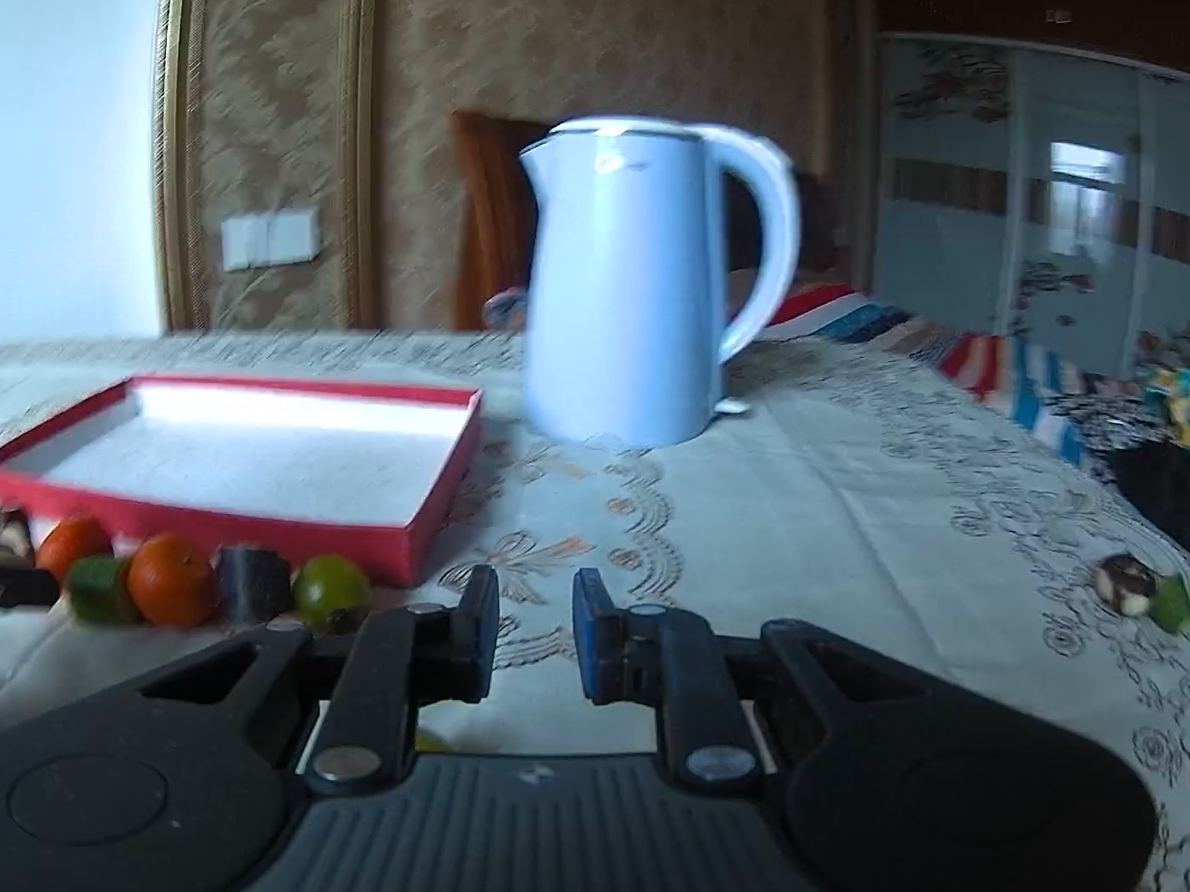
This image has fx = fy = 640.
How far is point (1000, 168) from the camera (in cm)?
252.2
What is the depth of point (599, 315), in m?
0.447
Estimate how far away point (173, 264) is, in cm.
96.0
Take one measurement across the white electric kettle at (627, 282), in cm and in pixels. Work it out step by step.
Actual span ~ 20.1 cm
Opposite edges: (530, 284), (791, 279)
Span in pixels = sqrt((791 - 530)**2 + (284 - 279)**2) = 261 px
